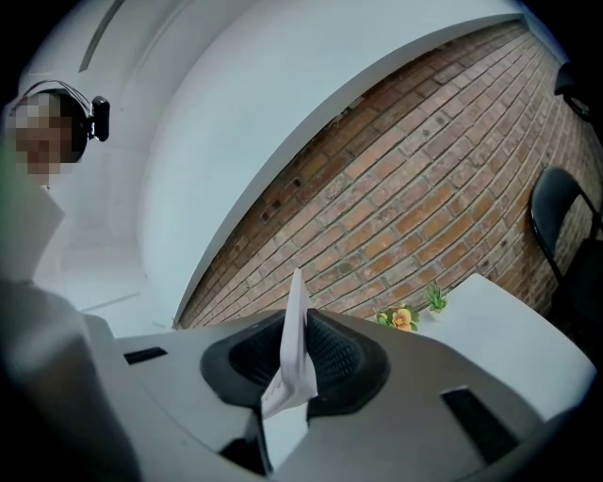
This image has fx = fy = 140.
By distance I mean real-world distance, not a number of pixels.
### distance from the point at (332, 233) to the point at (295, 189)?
The straight-line distance between the point at (332, 233) and the point at (295, 189) is 217 mm.

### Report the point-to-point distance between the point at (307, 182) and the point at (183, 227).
distance from the point at (307, 182) to the point at (183, 227) is roughly 717 mm

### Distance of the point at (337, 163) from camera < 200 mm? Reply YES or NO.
NO.

